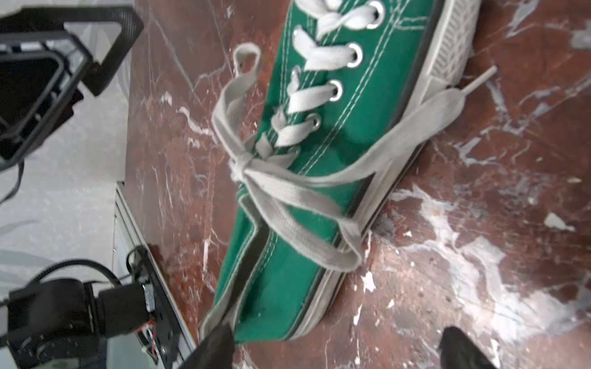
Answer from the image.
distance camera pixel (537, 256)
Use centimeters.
Maybe 10.3 cm.
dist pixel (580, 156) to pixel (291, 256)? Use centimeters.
The distance is about 13.3 cm.
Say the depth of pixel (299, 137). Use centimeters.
Roughly 13.8 cm from the viewpoint.
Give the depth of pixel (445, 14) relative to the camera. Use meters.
Close to 0.101 m.
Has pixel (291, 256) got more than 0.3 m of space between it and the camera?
No.
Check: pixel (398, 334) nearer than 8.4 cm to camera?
No.
